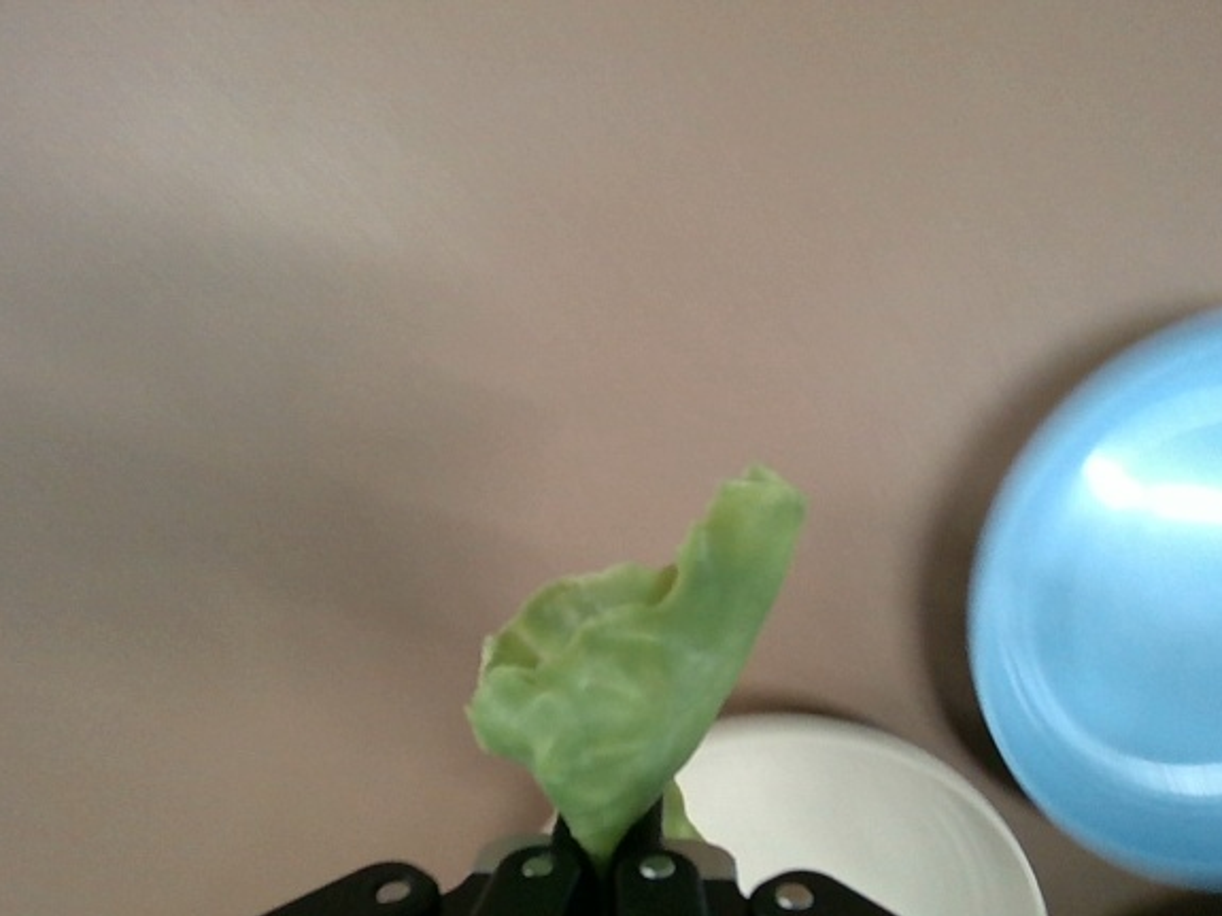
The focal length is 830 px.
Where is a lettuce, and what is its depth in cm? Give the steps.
Position in the image: (632, 670)
Edges: (530, 771), (773, 472)
Size in the image = sqrt((773 - 530)^2 + (771 - 472)^2) = 385 px
Physical size: about 6.9 cm
Distance from the camera = focal length * physical size / size in the image = 830 * 6.9 / 385 = 14.9 cm
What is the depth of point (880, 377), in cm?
28.1
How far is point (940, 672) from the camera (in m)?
0.302
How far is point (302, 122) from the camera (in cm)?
26.5
